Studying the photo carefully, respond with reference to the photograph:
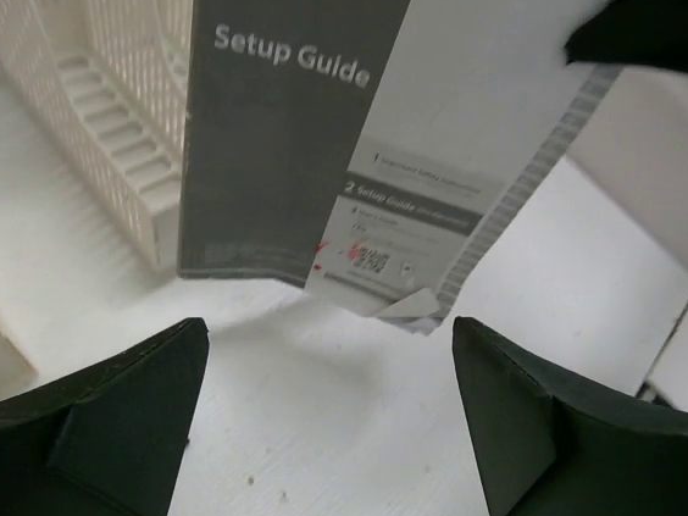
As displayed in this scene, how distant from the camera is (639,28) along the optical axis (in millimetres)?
186

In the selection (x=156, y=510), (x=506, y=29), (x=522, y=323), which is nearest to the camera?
(x=156, y=510)

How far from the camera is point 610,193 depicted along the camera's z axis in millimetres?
631

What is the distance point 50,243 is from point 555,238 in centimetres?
51.8

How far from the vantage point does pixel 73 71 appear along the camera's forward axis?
46.7 cm

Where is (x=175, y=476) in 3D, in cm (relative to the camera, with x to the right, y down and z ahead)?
(-4.4, 5.7, 12.2)

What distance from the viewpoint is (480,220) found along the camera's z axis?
0.873 ft

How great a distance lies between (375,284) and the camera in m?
0.315

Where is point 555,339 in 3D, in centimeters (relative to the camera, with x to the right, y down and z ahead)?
(21.9, 8.5, 48.8)

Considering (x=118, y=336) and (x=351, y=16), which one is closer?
(x=351, y=16)

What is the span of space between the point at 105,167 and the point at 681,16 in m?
0.351

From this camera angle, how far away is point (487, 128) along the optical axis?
229 millimetres

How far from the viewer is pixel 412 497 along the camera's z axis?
1.212ft

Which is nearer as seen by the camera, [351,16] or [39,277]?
[351,16]

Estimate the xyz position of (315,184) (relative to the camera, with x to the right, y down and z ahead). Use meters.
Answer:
(-0.016, -0.040, 0.265)

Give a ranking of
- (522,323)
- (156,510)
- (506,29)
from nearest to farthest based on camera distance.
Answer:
(156,510) → (506,29) → (522,323)

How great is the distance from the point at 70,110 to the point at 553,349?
0.479 meters

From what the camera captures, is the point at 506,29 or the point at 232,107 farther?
the point at 232,107

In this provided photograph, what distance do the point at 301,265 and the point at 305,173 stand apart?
0.075 metres

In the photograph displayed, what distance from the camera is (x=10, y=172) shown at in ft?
1.323

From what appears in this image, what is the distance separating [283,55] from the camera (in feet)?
0.697

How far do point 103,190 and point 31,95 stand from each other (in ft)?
0.365

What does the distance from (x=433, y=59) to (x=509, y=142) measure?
55 millimetres
